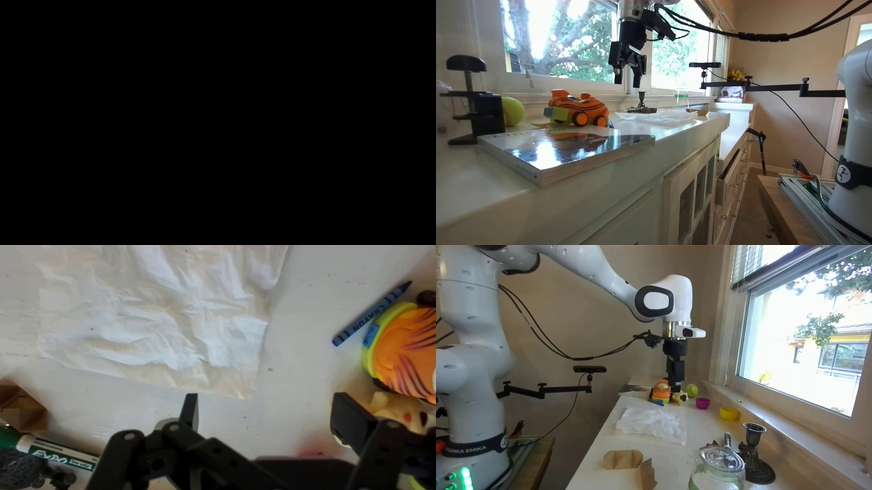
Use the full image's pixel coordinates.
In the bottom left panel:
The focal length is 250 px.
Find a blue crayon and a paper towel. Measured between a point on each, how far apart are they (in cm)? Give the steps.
Blue crayon: pixel (369, 316), depth ≈ 23.9 cm
Paper towel: pixel (163, 323), depth ≈ 23.1 cm
Difference in the image plane ≈ 19.5 cm
Depth difference = 23.9 − 23.1 = 0.8 cm
Total distance = √(difference in the image plane² + depth difference²) = √(19.5² + 0.8²) = 19.5 cm
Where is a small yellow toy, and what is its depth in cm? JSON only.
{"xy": [394, 408], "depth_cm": 25.3}
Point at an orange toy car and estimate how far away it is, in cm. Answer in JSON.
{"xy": [405, 350], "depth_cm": 21.5}
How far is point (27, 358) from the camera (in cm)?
23.8
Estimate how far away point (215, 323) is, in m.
0.234
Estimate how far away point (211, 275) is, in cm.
21.4
